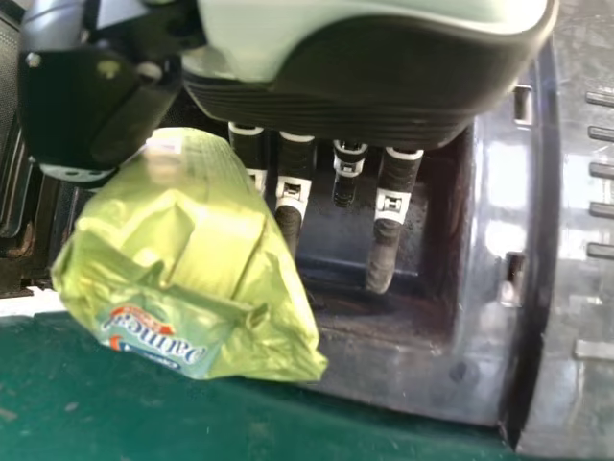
> The point at (546, 227) vs the point at (504, 142): is the first one nearer the camera?
[1] Yes [2] No
[1]
> Distance of the point at (354, 384) from the lens?
[1] 6 centimeters [2] 30 centimeters [3] 17 centimeters [4] 10 centimeters
[3]
> How far does the camera sit from the point at (513, 441)?
[1] 12 centimeters [2] 4 centimeters [3] 7 centimeters [4] 21 centimeters
[1]
> Estimate the camera's range to the point at (428, 223).
[1] 45 centimeters [2] 86 centimeters
[1]
> Give me the depth of the point at (35, 384).
[1] 8 centimeters [2] 20 centimeters [3] 13 centimeters
[3]
> Check whether the distance from the camera to the point at (277, 443) is below 22 centimeters.
[1] Yes [2] No
[1]
